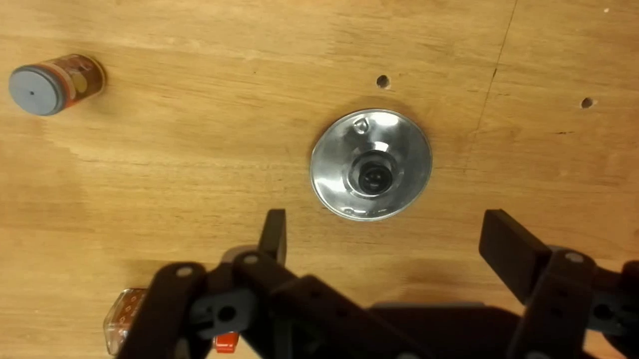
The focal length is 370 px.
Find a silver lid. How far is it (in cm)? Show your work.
Location: (344, 144)
Opposite edges: (317, 194), (424, 134)
Apparent size = sqrt((424 - 317)^2 + (194 - 134)^2) = 123 px
Actual size ≈ 9.4 cm
Distance = focal length * actual size / apparent size = 370 * 9.4 / 123 = 28.3 cm
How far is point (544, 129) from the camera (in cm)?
28.8
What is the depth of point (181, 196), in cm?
29.6
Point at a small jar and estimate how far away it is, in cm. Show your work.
Location: (75, 83)
Opposite edges: (52, 59), (64, 110)
Apparent size = sqrt((64 - 52)^2 + (110 - 59)^2) = 52 px
Actual size ≈ 3.1 cm
Distance = focal length * actual size / apparent size = 370 * 3.1 / 52 = 22.1 cm
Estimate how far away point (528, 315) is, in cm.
8.2
